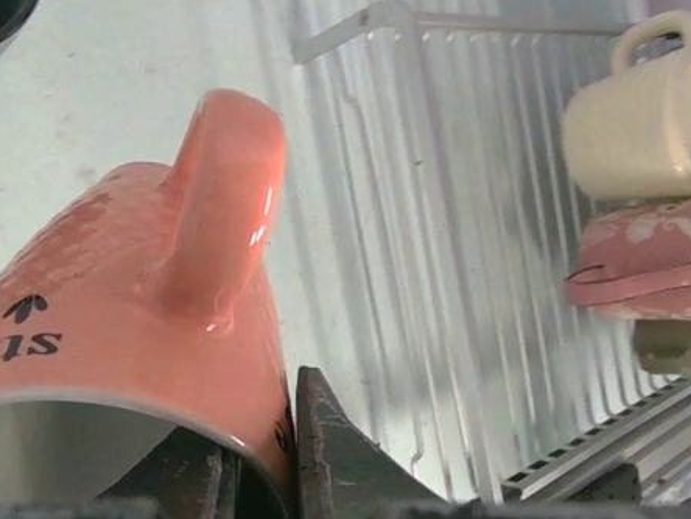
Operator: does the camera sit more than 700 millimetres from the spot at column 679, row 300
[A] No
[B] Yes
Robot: A
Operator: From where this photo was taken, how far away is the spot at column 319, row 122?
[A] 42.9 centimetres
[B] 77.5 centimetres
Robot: A
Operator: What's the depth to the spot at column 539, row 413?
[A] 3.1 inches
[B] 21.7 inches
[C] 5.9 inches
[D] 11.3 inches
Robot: B
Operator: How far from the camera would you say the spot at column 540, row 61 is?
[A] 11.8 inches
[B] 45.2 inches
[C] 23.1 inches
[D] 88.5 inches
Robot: C
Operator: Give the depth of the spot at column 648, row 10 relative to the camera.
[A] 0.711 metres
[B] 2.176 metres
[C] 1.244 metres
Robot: A
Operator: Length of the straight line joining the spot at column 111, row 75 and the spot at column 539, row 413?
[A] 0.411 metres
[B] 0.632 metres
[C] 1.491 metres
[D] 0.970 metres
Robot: A
